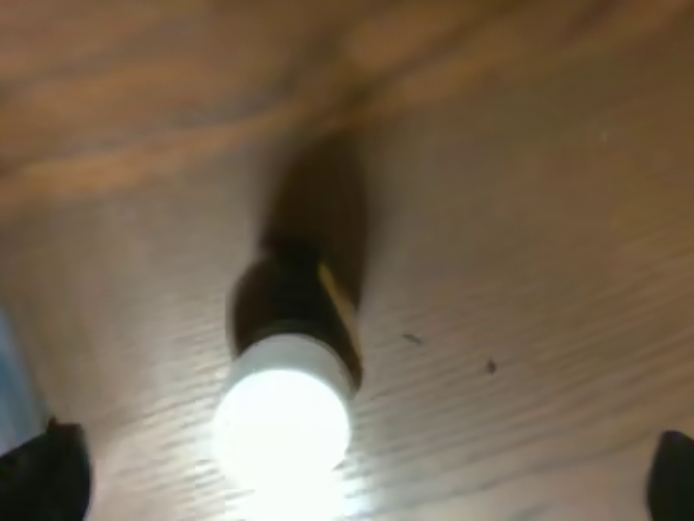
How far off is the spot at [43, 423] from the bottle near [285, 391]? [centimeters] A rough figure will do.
around 17 cm
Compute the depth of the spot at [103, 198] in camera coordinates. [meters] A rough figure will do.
around 0.23 m
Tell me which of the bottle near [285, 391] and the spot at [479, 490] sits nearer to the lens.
the bottle near [285, 391]
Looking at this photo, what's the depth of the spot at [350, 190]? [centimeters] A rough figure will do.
around 23 cm
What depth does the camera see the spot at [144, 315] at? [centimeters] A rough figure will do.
around 24 cm
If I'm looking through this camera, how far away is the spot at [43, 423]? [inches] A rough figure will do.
around 10 in
